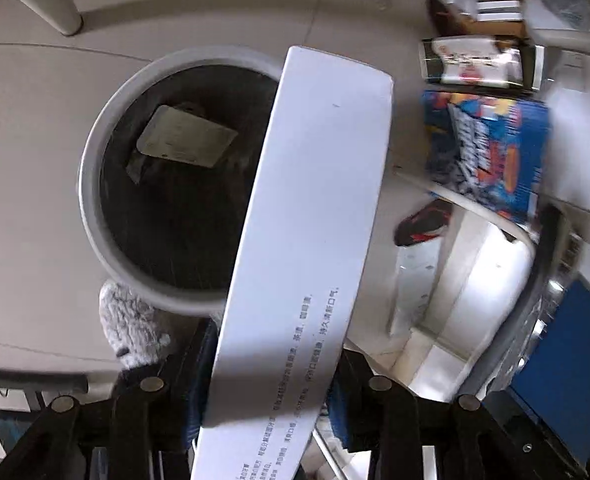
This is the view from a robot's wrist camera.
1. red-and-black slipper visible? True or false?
True.
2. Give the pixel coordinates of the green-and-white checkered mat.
I can't tell, because I don't see any green-and-white checkered mat.
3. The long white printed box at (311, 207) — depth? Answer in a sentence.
The camera is 7.1 cm from the long white printed box at (311, 207).
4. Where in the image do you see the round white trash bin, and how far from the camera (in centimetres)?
(92, 187), 19.9 cm
